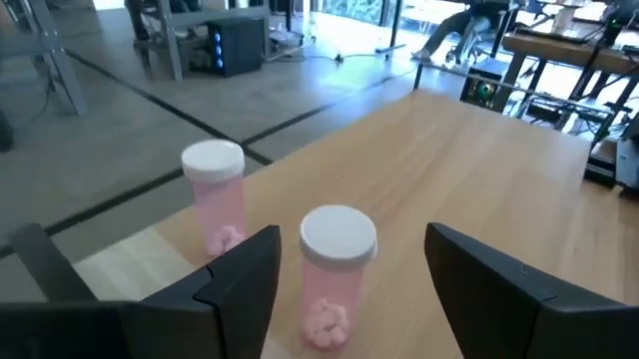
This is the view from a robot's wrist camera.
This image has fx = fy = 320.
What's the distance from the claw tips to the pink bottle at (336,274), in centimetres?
1.3 centimetres
